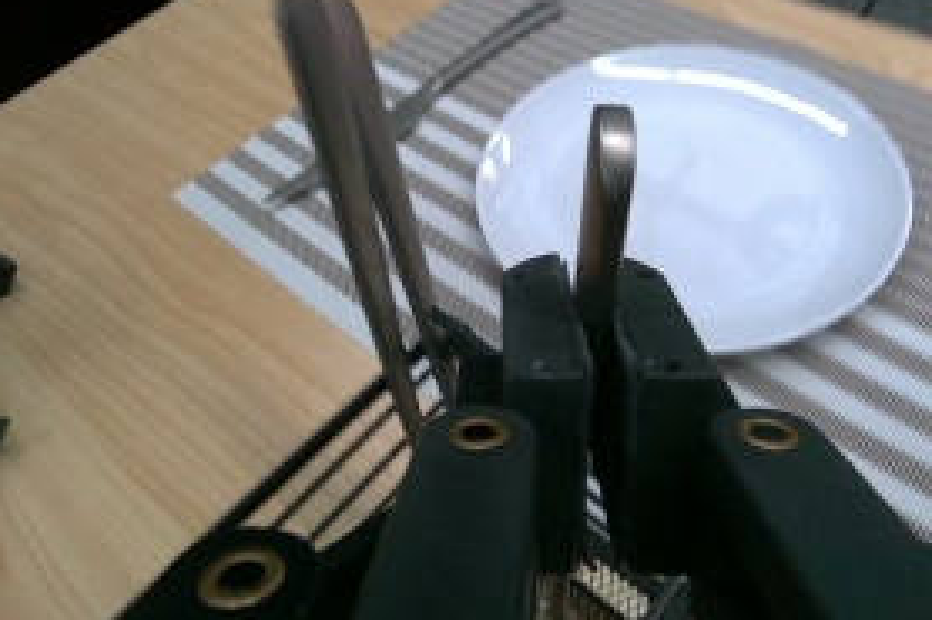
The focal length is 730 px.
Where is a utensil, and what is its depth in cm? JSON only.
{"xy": [460, 65], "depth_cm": 44.6}
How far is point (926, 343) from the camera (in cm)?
30.0
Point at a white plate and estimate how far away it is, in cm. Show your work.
Location: (769, 212)
Opposite edges: (511, 111), (894, 265)
Apparent size = √((894 − 511)² + (265 − 111)²) = 413 px
Actual size ≈ 20.2 cm
Depth = focal length × actual size ÷ apparent size = 730 × 20.2 ÷ 413 = 35.7 cm
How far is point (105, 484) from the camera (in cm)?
30.4
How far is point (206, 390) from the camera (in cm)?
32.7
